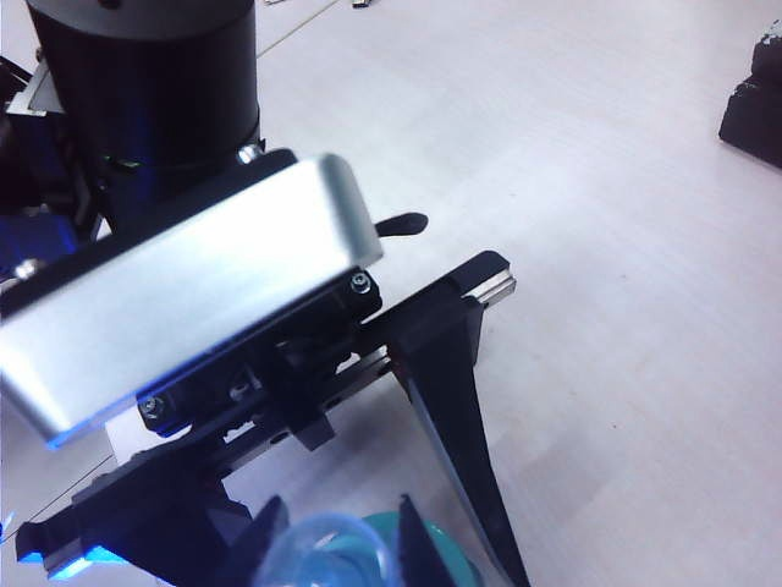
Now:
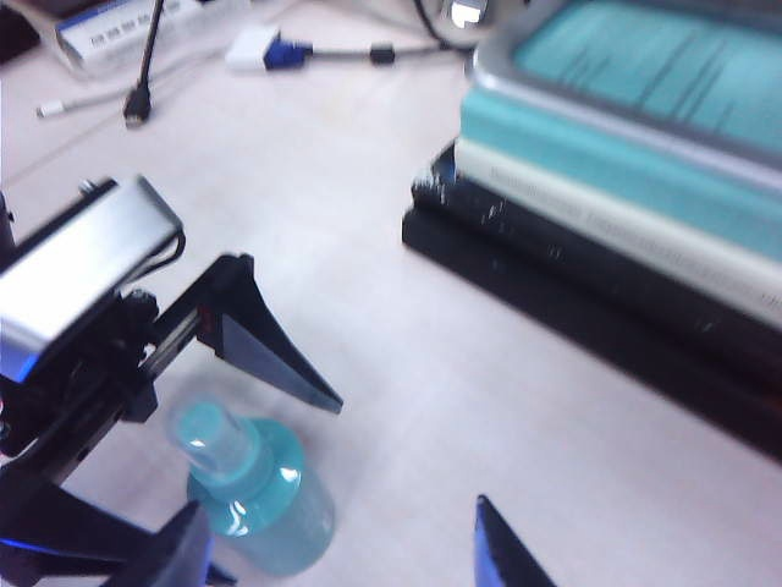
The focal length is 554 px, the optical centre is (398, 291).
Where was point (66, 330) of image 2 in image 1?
moved
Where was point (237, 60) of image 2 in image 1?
out of view
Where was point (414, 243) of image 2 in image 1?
[740, 142]
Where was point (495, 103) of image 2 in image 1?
out of view
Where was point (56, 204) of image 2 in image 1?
[282, 94]
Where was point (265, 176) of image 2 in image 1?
[515, 56]
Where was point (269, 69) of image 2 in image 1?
out of view
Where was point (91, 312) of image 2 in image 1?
moved
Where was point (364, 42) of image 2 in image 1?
out of view
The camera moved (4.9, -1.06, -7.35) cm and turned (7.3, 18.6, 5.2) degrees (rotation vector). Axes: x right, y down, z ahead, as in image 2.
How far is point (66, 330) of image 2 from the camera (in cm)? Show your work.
Same point in image 1: it moved, so can't triangulate
Estimated depth ≈ 15.2 cm
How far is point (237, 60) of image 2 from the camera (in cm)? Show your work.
Same point in image 1: out of view, so can't triangulate
Estimated depth ≈ 52.5 cm
